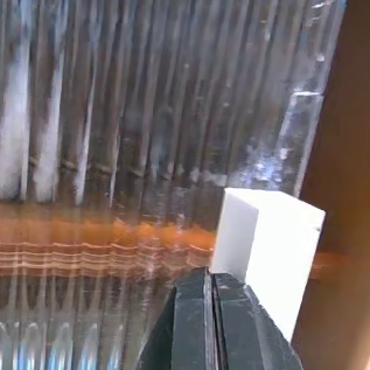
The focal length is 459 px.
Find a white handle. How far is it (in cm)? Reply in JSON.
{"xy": [269, 253], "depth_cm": 11.1}
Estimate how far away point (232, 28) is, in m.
0.150
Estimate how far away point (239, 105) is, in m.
0.160
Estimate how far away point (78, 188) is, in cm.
15.6
